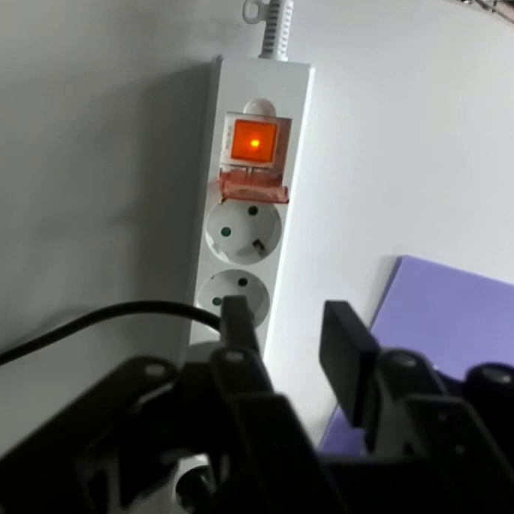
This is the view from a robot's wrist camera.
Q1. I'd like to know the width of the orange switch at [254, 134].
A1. About 2.2 centimeters

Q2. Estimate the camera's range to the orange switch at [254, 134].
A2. About 28.0 centimeters

